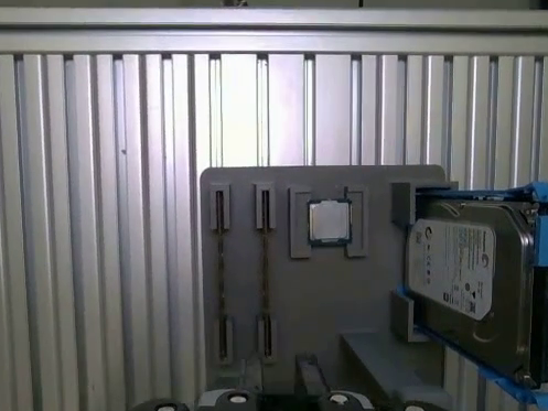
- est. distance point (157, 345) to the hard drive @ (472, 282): 25.2 cm
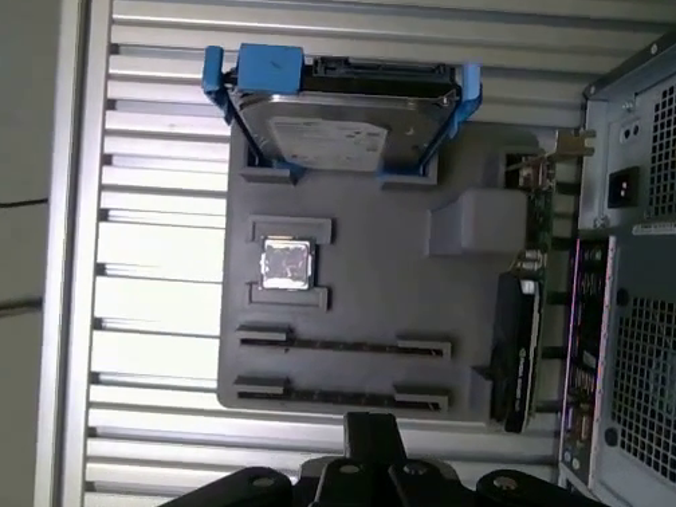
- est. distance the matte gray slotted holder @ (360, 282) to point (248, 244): 8.1 cm
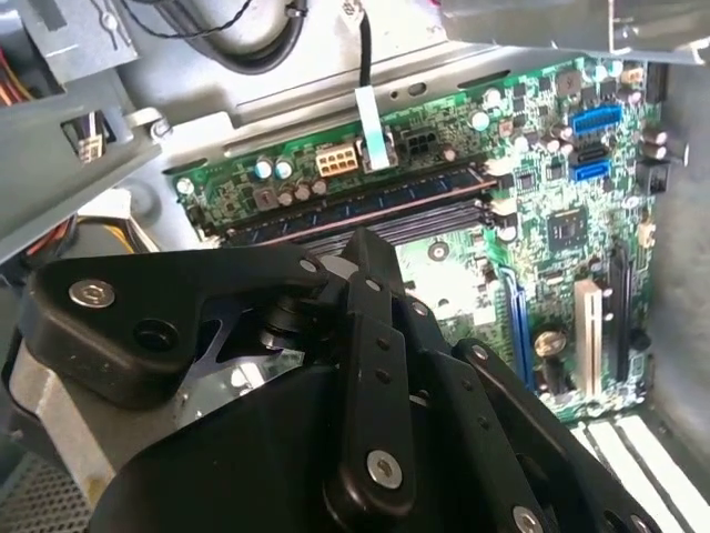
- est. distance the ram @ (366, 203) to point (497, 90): 8.2 cm
